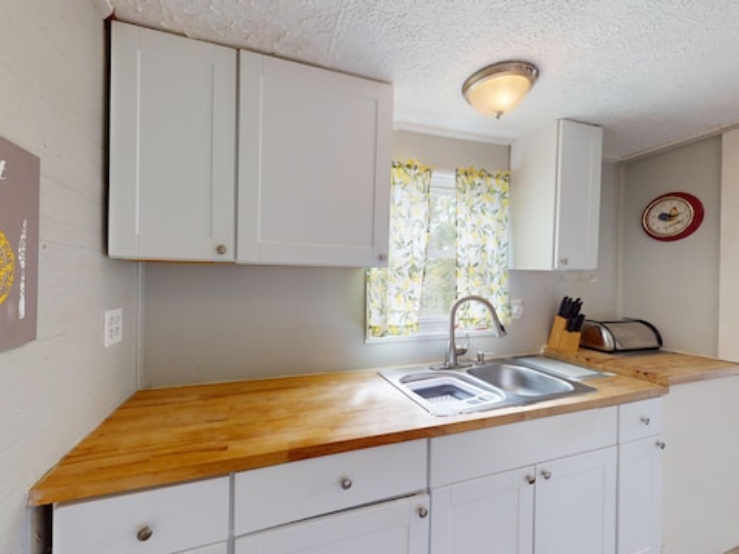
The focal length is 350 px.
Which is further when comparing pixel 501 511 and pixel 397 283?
pixel 397 283

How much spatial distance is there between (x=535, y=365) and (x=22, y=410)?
6.32 ft

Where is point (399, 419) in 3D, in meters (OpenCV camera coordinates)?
(0.09, 0.46, 1.13)

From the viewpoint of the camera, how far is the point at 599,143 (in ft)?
6.02

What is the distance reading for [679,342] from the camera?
2.08m

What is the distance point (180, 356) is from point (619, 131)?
95.5 inches

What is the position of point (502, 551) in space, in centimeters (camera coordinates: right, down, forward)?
(45, 95, 121)

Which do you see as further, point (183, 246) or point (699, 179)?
point (699, 179)

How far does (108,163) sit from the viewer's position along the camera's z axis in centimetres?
105

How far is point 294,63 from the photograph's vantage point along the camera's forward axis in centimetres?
124

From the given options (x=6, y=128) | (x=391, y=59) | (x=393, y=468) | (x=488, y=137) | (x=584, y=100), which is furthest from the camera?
(x=488, y=137)

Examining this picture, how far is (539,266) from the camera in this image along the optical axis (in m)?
1.84

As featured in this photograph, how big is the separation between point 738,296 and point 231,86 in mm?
2520

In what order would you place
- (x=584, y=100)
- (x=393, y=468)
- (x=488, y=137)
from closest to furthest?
(x=393, y=468)
(x=584, y=100)
(x=488, y=137)

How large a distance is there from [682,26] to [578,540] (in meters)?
1.81

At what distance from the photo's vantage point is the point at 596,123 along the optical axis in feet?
5.92

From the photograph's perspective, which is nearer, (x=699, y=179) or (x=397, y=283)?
(x=397, y=283)

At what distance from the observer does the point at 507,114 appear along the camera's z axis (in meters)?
1.69

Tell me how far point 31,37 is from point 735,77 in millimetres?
2254

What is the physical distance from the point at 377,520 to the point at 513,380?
3.50 ft

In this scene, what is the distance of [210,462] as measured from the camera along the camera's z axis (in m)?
0.85

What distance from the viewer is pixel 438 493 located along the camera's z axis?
1.11 meters

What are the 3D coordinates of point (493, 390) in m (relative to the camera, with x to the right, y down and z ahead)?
(0.51, 0.48, 1.48)
